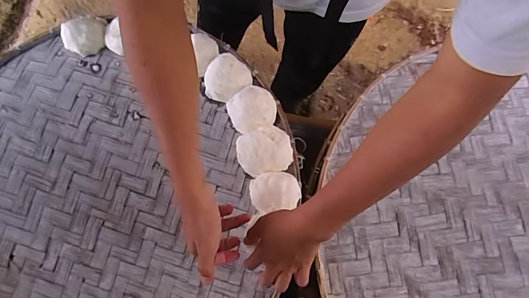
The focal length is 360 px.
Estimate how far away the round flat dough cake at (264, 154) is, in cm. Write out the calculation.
Opposite edges: (236, 151), (293, 151)
Actual size ≈ 10.1 cm
Size in the image = 293 - 236 = 57 px
Depth = focal length · actual size / size in the image = 360 · 10.1 / 57 = 63.8 cm
